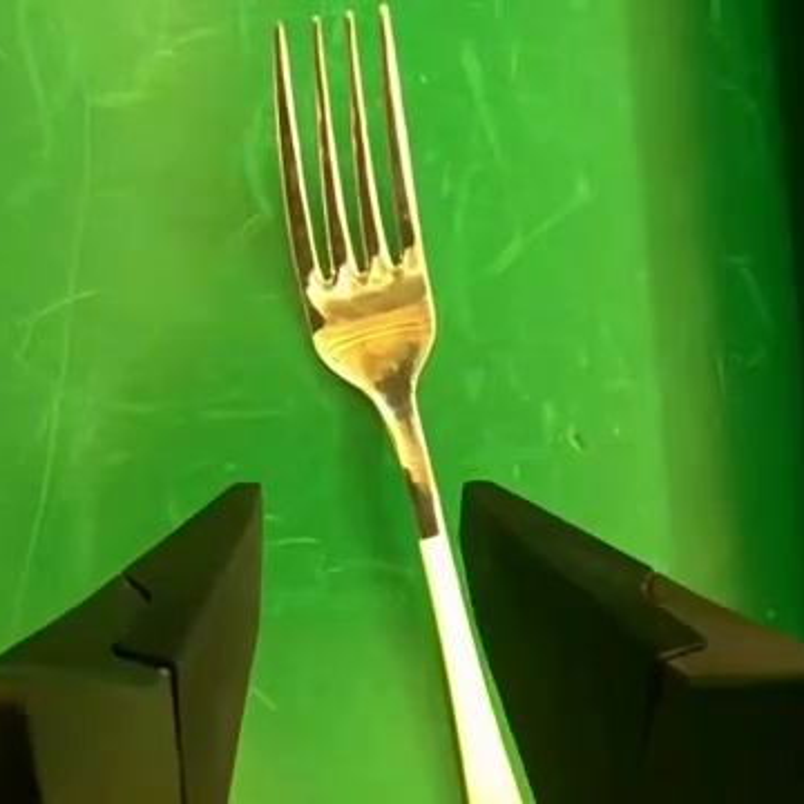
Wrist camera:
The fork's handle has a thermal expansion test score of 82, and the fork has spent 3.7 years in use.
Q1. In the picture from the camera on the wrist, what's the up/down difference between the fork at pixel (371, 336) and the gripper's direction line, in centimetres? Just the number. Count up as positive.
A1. +1.8

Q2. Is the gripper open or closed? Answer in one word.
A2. Open

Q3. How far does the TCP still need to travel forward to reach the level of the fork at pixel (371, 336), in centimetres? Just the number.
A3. 3.8

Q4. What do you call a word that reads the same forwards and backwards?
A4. A palindrome

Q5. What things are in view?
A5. A shiny metal fork lies on a scratched green surface between two dark gripper jaws.

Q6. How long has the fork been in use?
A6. 3.7 years

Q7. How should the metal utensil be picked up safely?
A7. Grip it by the handle and keep clear of the pointed tines.

